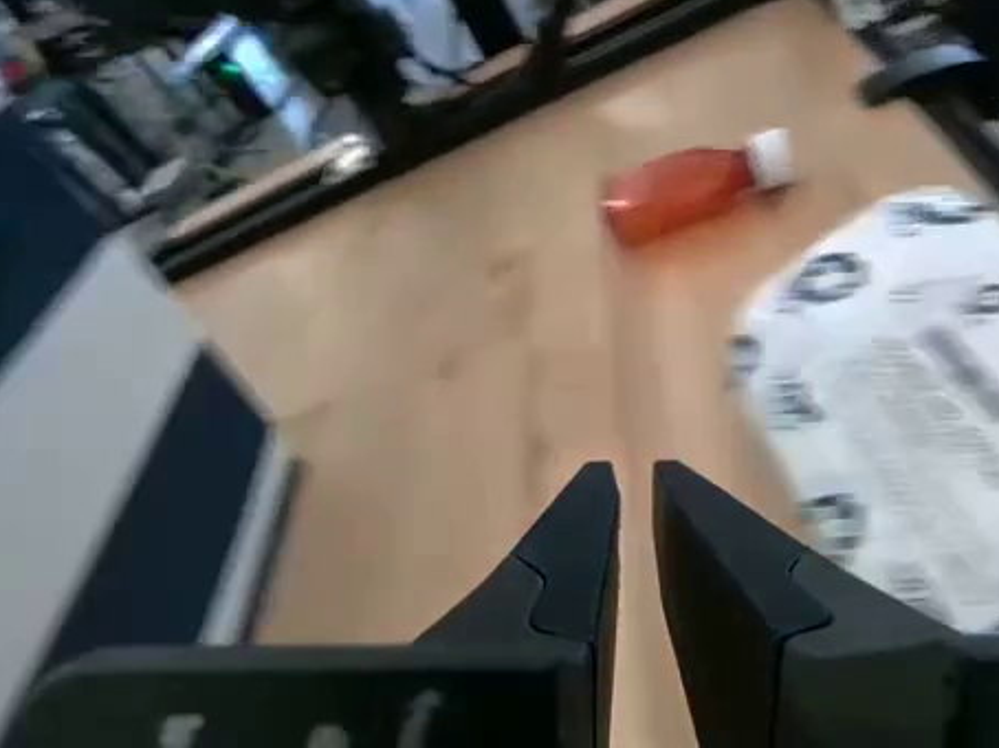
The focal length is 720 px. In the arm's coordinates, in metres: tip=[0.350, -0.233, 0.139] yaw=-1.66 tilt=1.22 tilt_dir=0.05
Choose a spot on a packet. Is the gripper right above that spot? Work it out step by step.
Packet: at (995, 441)
Where the gripper would land: below the image
Offset right in the image ≈ 0.079 m
Offset up in the image ≈ 0.061 m
Image right, in the arm's axes = (cos(yaw), sin(yaw)) = (cos(-1.66), sin(-1.66)) = (-0.089, -0.996)
Image up, in the arm's axes = (-sin(yaw), cos(yaw)) = (0.996, -0.089)
Move = offset right * image right + offset up * image up = 0.079 * (-0.089, -0.996) + 0.061 * (0.996, -0.089) = (0.054, -0.084) m
New position = tip + move = (0.350, -0.233) + (0.054, -0.084) = (0.404, -0.317) m
Distance to move = sqrt(0.054^2 + (-0.084)^2) = 0.100 m
Lined up (within 0.02 m)? 0.100 >= 0.02, so no
